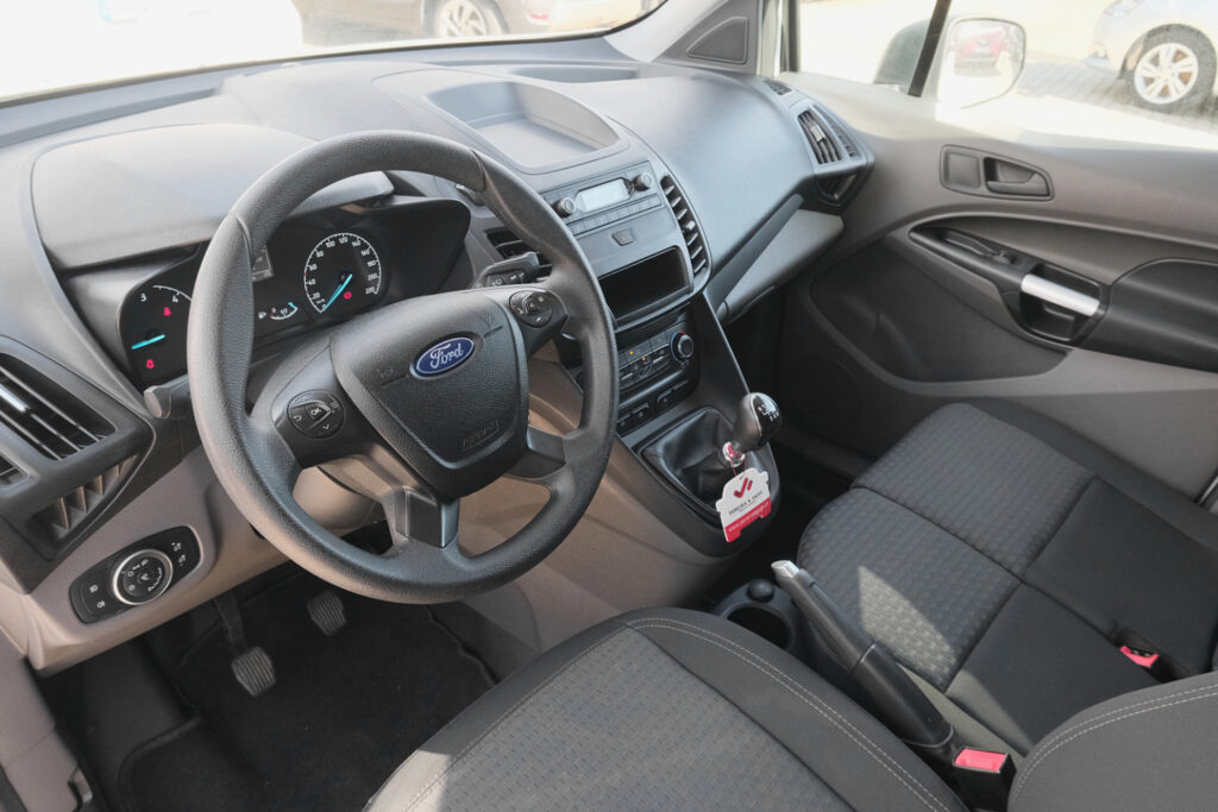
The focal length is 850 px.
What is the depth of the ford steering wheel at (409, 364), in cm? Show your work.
Edges: (401, 132), (404, 605)
Actual size: about 39.3 cm
Size in the image = sqrt((404 - 401)^2 + (605 - 132)^2) = 473 px
Distance = focal length * actual size / size in the image = 850 * 39.3 / 473 = 70.6 cm
